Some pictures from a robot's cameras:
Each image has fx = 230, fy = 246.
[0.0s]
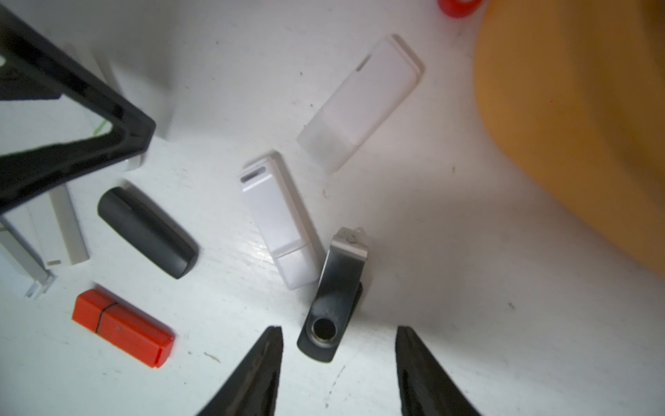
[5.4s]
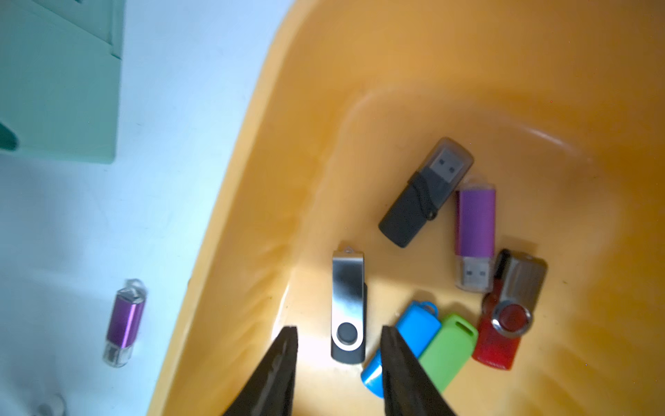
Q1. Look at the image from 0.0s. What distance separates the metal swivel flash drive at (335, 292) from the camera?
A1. It's 10 centimetres away.

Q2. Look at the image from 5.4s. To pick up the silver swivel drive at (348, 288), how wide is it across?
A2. Probably around 2 centimetres.

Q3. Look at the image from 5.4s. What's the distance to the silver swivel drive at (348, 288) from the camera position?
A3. Close to 12 centimetres.

